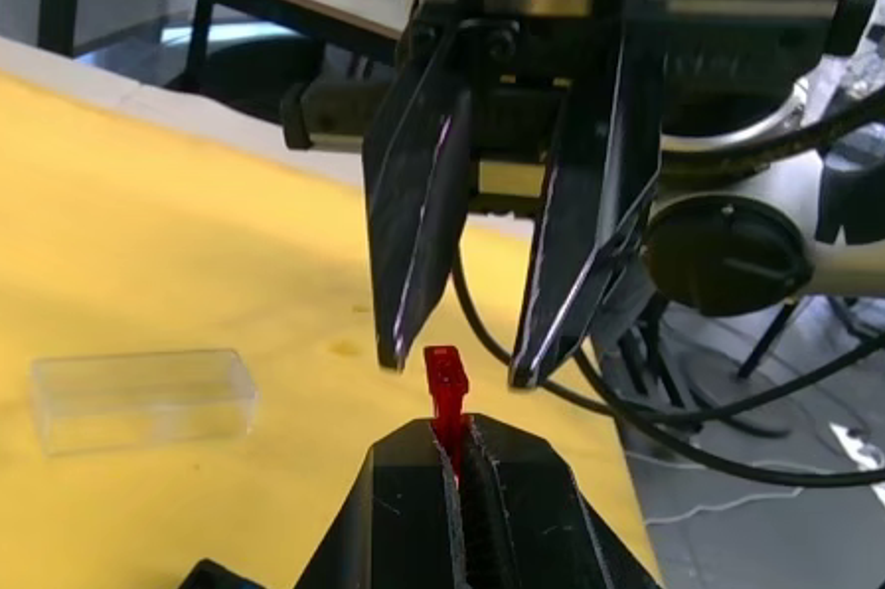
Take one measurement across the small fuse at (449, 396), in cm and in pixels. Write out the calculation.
Real size ~ 1.5 cm
Endpoints: (442, 346), (459, 462)
Apparent size = sqrt((459 - 442)**2 + (462 - 346)**2) = 117 px
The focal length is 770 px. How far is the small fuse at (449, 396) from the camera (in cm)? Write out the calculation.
Depth = focal length * real size / apparent size = 770 * 1.5 / 117 = 9.9 cm
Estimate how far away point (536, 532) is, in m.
0.069
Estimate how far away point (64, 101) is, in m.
0.580
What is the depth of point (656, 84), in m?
0.126
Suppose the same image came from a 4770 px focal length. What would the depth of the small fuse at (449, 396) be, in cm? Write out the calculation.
Depth = focal length * real size / apparent size = 4770 * 1.5 / 117 = 61.2 cm
